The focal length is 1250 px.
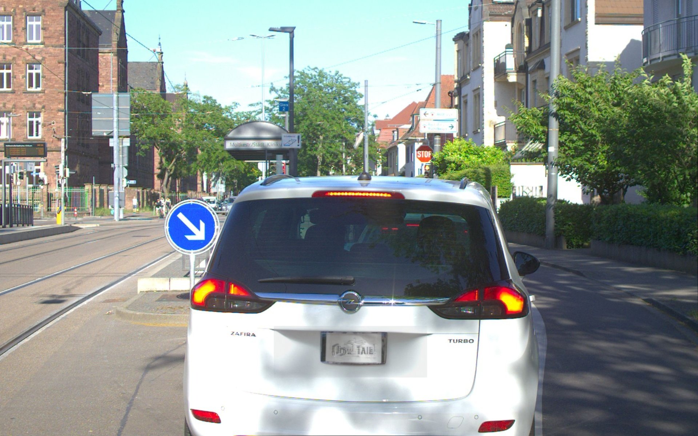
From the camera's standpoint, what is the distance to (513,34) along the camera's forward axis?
66.8 m

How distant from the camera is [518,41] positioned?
66789 mm

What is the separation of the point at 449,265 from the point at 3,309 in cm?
1204

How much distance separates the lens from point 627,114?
3006cm

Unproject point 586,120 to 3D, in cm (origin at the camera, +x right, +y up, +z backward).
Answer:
(666, 258, -3468)

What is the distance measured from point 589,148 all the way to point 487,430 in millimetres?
29673

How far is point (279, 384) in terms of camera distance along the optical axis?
590 centimetres

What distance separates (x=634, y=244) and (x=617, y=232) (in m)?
1.24

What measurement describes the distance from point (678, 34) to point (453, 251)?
3460 cm

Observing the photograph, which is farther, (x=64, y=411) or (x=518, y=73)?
(x=518, y=73)

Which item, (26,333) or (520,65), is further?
(520,65)

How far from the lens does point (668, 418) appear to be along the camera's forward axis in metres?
9.09

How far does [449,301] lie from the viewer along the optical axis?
5.83 meters

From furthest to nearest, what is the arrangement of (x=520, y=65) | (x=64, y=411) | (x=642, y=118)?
(x=520, y=65) → (x=642, y=118) → (x=64, y=411)

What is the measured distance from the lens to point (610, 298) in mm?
19430

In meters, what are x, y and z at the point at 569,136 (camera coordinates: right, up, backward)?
(6.22, 2.14, -34.76)

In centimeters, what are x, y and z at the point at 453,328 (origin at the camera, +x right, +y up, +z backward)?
(50, -53, -580)

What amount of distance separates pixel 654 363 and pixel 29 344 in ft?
20.7

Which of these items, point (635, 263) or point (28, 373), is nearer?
point (28, 373)

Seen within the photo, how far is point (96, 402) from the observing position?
30.6 feet

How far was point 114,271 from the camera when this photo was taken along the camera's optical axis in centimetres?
2504

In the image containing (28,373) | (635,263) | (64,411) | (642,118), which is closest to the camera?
(64,411)

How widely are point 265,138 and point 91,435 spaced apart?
23802mm
